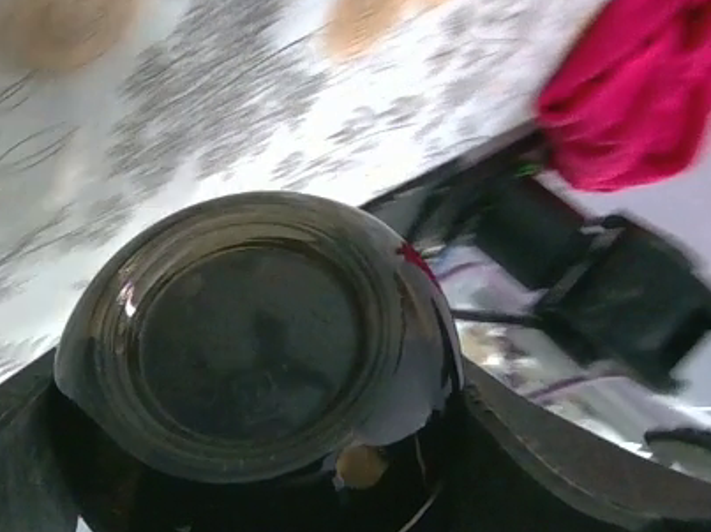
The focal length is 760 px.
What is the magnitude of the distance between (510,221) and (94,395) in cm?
39.4

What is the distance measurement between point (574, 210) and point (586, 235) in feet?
0.06

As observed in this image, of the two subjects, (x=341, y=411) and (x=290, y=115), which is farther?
(x=290, y=115)

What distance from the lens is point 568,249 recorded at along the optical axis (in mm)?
466

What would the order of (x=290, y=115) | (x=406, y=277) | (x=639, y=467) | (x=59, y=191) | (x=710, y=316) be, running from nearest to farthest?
(x=639, y=467), (x=406, y=277), (x=59, y=191), (x=290, y=115), (x=710, y=316)

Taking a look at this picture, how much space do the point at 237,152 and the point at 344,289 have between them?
11.1 cm

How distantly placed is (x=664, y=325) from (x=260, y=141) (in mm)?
300

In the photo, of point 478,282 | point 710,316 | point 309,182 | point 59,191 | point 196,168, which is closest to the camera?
point 59,191

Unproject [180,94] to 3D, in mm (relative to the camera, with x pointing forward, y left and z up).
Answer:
(171, 41, 40)

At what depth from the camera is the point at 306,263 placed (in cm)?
11.3

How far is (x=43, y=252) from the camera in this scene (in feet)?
0.56

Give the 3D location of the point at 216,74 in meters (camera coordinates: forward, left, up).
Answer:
(0.176, 0.033, 0.045)

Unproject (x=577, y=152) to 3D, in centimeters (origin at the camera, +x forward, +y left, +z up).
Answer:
(51.9, -14.5, 7.6)

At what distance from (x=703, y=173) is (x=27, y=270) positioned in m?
0.70

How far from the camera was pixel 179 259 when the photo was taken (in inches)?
4.43

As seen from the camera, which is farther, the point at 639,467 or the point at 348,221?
the point at 348,221

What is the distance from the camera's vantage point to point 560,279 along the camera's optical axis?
470mm

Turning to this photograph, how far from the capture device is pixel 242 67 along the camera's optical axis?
0.600 ft

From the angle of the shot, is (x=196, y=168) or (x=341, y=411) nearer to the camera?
(x=341, y=411)

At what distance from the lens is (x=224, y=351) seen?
0.347 ft

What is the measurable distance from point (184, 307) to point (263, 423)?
0.071 feet

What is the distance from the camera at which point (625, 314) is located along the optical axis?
43.8 centimetres

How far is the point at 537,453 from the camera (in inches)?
3.55
